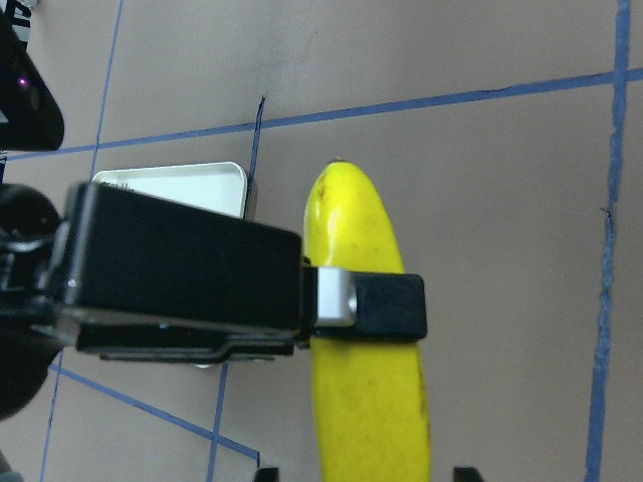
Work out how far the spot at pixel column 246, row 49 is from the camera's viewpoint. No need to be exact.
25 inches.
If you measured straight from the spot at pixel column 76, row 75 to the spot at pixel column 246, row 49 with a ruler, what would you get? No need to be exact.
19 inches.
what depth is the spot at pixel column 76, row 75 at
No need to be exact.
36 inches.
